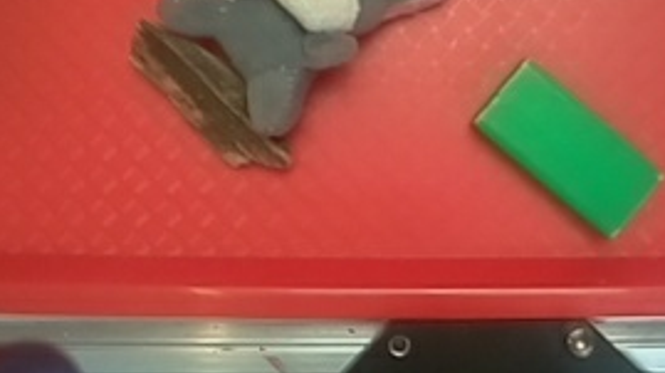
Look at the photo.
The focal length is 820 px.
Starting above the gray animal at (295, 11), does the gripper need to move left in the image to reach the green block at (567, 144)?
no

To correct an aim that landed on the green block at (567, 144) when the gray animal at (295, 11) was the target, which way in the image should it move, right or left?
left

